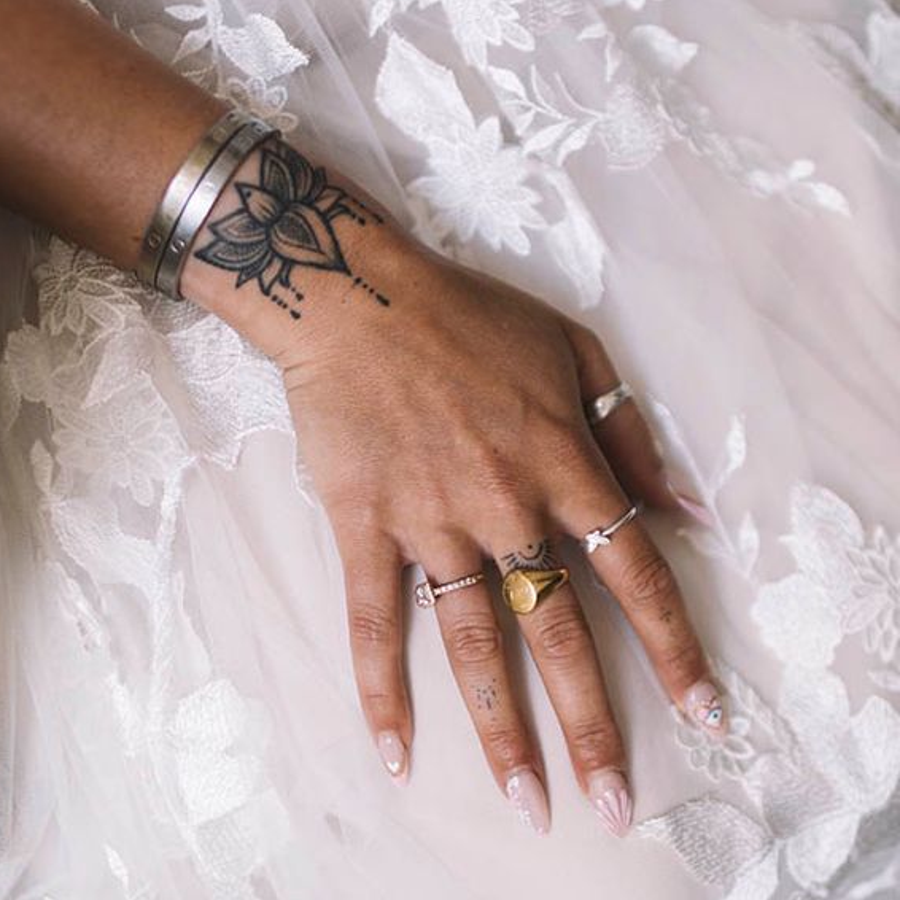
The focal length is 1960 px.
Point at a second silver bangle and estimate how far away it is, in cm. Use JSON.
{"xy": [205, 202], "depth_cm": 53.1}
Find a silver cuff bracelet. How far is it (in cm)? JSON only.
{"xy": [196, 197], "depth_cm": 53.1}
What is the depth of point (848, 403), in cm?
52.9
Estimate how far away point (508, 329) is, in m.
0.527
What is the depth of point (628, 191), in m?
0.548
